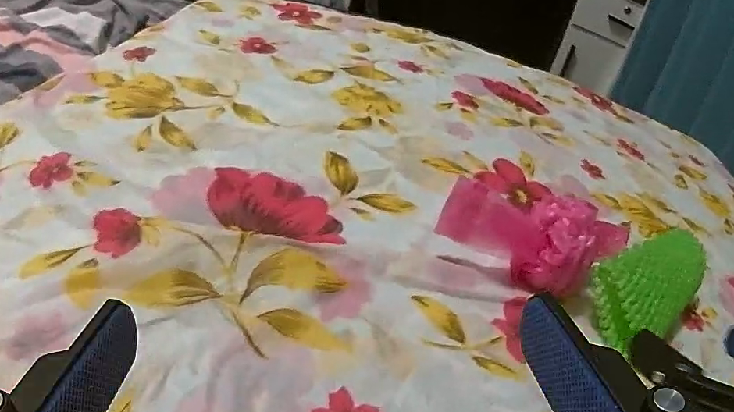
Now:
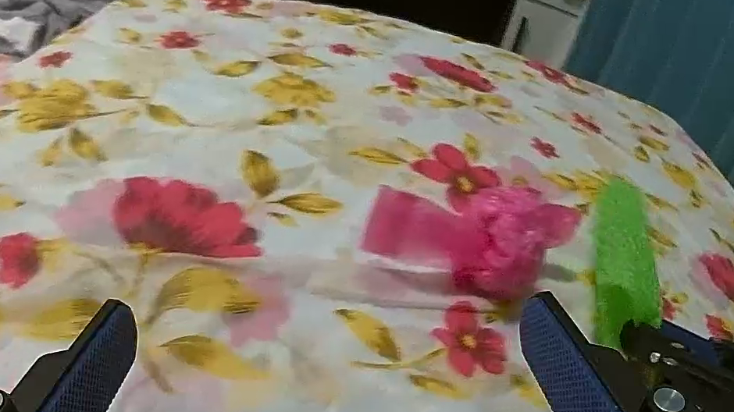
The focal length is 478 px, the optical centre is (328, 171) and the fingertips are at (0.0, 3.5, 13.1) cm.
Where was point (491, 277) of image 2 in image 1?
[545, 274]
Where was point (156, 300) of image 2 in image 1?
[251, 276]
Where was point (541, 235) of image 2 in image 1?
[591, 240]
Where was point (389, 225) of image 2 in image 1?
[457, 225]
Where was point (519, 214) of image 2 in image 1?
[574, 220]
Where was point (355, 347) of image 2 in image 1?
[428, 329]
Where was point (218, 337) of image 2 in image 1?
[308, 312]
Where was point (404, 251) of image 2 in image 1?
[470, 249]
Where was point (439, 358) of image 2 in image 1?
[498, 344]
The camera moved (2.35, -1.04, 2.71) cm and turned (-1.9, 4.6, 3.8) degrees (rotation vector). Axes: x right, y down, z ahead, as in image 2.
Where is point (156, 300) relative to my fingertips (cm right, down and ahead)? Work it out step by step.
Same point in image 1: (251, 276)
Lens distortion: too large to triangulate
Depth by eye ≈ 19.1 cm
Right of the camera ≈ -7.4 cm
Down from the camera ≈ 5.5 cm
From the fingertips = (right, down, depth) − fingertips = (-7.4, 5.5, 19.1) − (0.0, 3.5, 13.1) = (-7.4, 2.0, 6.0) cm
Between the fingers? no
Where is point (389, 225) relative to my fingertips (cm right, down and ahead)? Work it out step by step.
Same point in image 1: (457, 225)
Lens distortion: too large to triangulate
Depth by eye ≈ 22.0 cm
Right of the camera = (x − centre x) × depth ÷ focal length = (389 − 328) × 22.0 ÷ 478 = 2.8 cm
Down from the camera = (y − centre y) × depth ÷ focal length = (225 − 171) × 22.0 ÷ 478 = 2.5 cm
From the fingertips = (right, down, depth) − fingertips = (2.8, 2.5, 22.0) − (0.0, 3.5, 13.1) = (2.8, -1.0, 8.9) cm
Between the fingers? no
